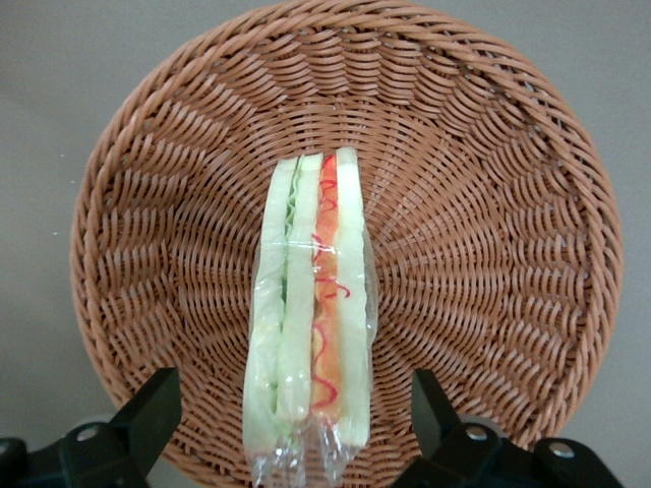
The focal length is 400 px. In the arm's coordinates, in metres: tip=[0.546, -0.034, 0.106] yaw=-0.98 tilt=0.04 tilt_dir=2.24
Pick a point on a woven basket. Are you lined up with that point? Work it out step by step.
Woven basket: pixel (493, 221)
Spot straight below the gripper: (299, 375)
Offset right in the picture ≈ 0.112 m
Offset up in the picture ≈ 0.054 m
Picture right, in the arm's axes = (cos(yaw), sin(yaw)) = (cos(-0.98), sin(-0.98)) = (0.557, -0.830)
Picture up, in the arm's axes = (-sin(yaw), cos(yaw)) = (0.830, 0.557)
Move = offset right × picture right + offset up × picture up = 0.112 × (0.557, -0.830) + 0.054 × (0.830, 0.557) = (0.107, -0.063) m
New position = tip + move = (0.546, -0.034) + (0.107, -0.063) = (0.653, -0.097) m
Distance to move = √(0.107² + (-0.063)²) = 0.124 m
Lined up (within 0.02 m)? 0.124 ≥ 0.02, so no
